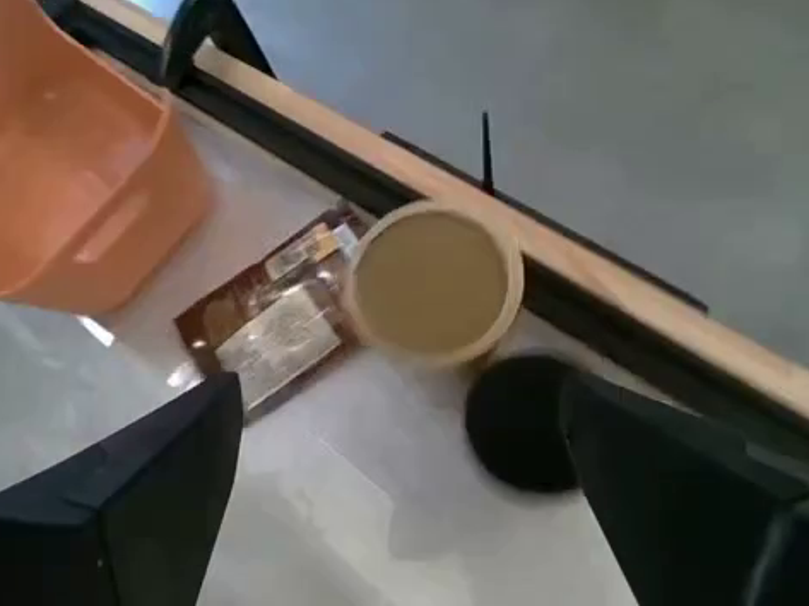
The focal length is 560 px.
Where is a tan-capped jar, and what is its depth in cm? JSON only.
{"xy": [433, 283], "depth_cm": 18.8}
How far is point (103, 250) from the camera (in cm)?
29.3
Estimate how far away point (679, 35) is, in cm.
127.9
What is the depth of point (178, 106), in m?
0.383
